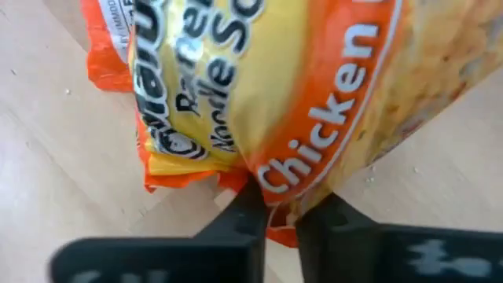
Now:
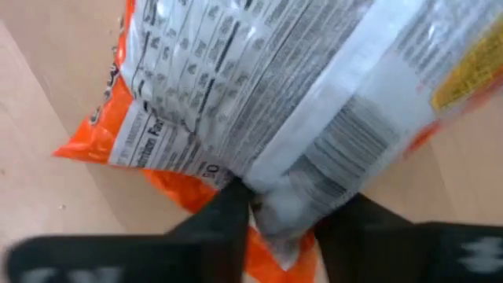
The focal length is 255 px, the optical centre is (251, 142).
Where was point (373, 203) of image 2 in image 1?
on the gripper
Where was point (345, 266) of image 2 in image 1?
on the gripper
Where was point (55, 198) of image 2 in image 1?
[60, 69]
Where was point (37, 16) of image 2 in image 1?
out of view
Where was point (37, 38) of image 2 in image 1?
out of view
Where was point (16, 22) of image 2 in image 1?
out of view
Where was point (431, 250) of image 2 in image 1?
on the gripper
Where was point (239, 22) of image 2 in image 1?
out of view
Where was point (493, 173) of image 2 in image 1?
out of view
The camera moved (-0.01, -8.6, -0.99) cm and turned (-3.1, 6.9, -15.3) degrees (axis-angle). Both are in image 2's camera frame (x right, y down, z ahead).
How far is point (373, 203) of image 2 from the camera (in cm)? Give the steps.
Same point in image 1: it moves with the camera, so can't triangulate
Depth ≈ 7.3 cm
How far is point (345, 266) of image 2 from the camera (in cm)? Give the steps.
Same point in image 1: it moves with the camera, so can't triangulate
Depth ≈ 7.0 cm
